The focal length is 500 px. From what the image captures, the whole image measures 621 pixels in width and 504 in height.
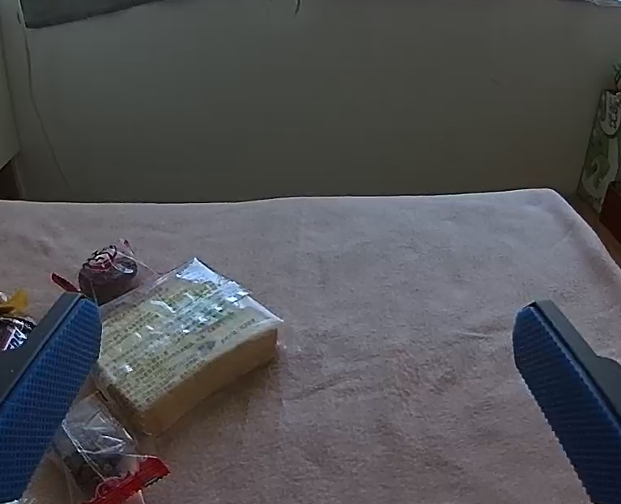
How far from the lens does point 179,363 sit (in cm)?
27.2

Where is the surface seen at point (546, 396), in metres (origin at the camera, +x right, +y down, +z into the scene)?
(0.048, 0.031, 0.093)

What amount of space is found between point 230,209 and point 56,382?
0.38 meters

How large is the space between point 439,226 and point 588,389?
0.37 metres

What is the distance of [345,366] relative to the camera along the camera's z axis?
31.1 cm

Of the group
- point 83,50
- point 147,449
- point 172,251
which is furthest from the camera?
point 83,50

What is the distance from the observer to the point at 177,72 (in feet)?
2.54

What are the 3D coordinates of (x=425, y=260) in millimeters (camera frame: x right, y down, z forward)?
(92, 9, 398)

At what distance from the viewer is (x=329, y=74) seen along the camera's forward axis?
0.79 meters

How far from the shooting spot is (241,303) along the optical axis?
30.9 centimetres

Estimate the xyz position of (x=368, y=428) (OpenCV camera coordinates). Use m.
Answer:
(0.033, 0.101, 0.271)

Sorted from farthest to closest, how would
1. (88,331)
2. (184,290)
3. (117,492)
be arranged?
(184,290) → (117,492) → (88,331)

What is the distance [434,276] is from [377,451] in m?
0.17

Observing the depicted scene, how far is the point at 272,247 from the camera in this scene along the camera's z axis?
0.41 m

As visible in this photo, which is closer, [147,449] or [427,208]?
[147,449]

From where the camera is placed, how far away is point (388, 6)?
736mm

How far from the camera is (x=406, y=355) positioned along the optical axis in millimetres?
317

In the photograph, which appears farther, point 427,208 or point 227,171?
point 227,171

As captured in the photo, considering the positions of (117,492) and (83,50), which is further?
(83,50)

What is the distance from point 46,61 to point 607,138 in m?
1.07

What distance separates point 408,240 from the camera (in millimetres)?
420

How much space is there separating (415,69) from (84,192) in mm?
649

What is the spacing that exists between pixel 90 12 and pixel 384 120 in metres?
0.55
